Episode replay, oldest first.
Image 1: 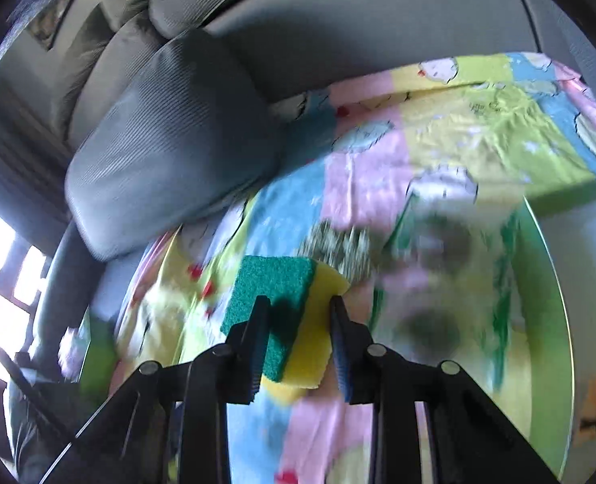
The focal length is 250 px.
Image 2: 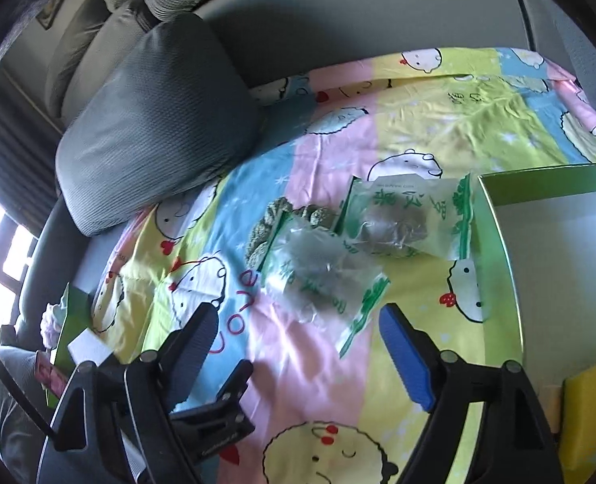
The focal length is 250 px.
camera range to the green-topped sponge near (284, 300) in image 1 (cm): 13.0
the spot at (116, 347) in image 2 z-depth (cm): 30.7
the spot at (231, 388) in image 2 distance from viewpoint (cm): 17.5
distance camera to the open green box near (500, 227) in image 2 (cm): 9.2
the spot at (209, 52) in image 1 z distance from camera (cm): 30.6
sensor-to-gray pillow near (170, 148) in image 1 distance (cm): 33.3
